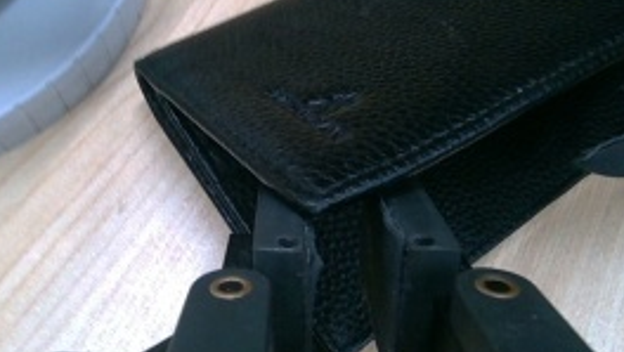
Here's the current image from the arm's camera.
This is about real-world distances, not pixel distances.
If I drew a straight line from the spot at (22, 72) to the spot at (211, 216), how long would it be? No need to be exact. 7 centimeters.
From where this photo was taken, how far away is the spot at (171, 251)? No need to be exact. 14 centimeters.
What's the camera depth reading for the spot at (447, 38)? No need to be exact. 11 centimeters.
What is the depth value of the spot at (377, 121)? No need to be exact. 9 centimeters.
